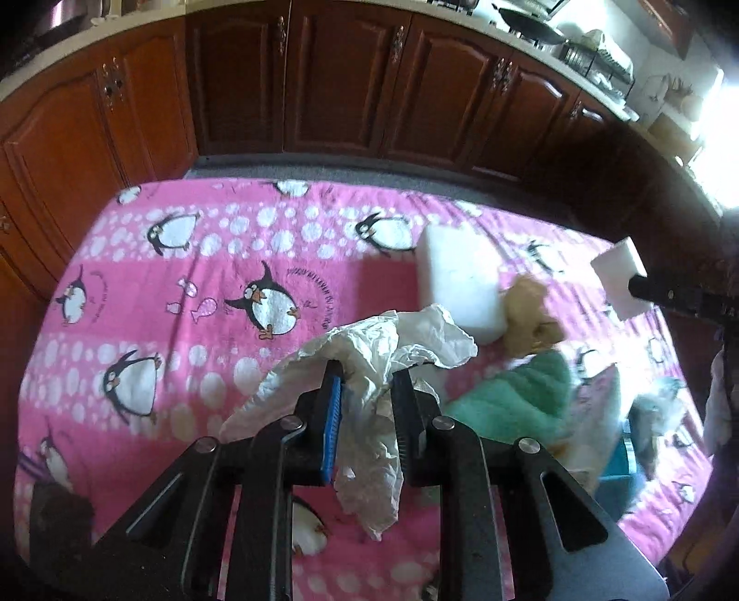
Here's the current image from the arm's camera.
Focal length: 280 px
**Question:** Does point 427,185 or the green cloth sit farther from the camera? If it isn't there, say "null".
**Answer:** point 427,185

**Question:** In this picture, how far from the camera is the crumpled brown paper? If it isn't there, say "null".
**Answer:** 0.180 m

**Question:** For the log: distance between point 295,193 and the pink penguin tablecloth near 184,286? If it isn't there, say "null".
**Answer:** 0.134 m

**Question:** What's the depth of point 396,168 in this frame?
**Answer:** 1.170 m

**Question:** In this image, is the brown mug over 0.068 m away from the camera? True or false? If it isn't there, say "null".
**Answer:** null

